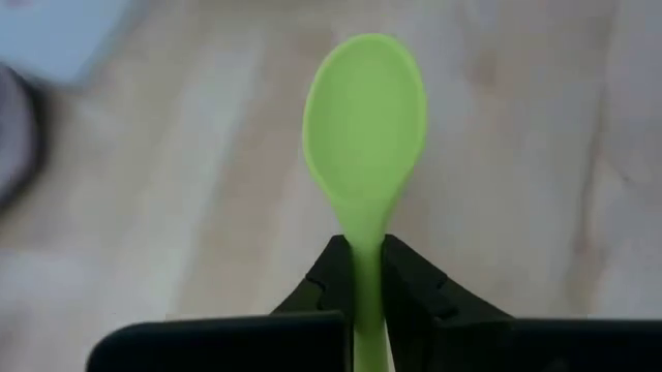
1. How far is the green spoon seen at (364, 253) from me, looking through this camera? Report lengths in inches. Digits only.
3.7
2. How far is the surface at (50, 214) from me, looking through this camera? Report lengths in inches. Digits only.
8.9
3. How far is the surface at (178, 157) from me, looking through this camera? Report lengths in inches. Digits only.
8.3
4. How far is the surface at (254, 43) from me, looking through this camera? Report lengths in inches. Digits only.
8.5
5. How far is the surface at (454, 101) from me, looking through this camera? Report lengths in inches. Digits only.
6.9
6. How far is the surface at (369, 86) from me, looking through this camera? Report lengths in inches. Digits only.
3.9
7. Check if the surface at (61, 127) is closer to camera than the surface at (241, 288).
no
